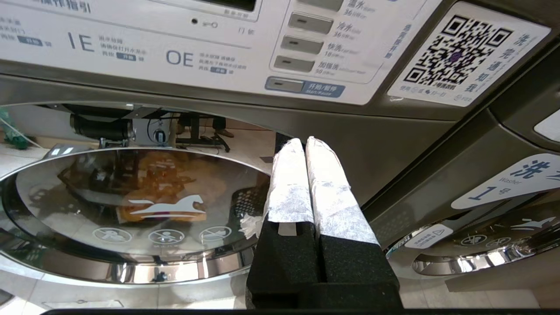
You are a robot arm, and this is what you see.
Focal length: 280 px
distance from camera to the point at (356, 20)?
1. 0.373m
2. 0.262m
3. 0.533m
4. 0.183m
4
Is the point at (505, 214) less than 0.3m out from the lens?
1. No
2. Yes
1
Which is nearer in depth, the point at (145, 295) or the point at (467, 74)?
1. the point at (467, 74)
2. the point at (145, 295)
1
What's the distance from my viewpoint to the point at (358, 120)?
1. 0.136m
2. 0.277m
2
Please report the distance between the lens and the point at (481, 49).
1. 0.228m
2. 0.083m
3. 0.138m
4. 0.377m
1
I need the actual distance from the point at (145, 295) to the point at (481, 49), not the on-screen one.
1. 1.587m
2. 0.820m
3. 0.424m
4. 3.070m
2
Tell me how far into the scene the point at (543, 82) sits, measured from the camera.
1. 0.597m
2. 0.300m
2
